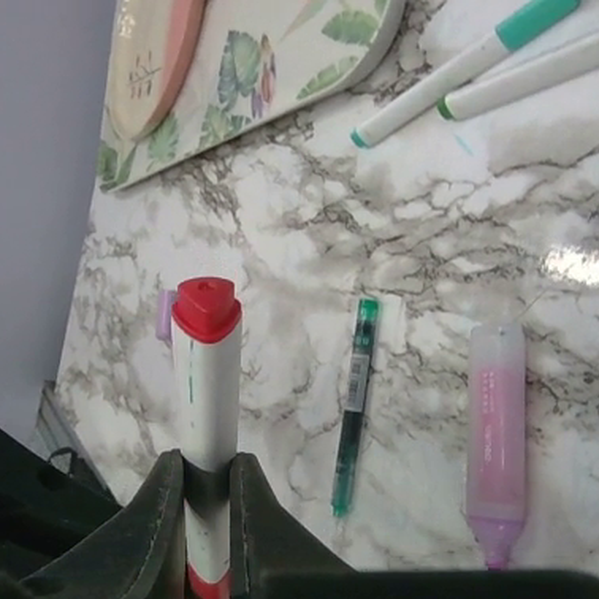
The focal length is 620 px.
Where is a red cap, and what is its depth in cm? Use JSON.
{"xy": [208, 309], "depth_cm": 11.3}
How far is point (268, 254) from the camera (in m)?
0.417
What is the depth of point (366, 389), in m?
0.328
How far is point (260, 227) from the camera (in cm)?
43.0
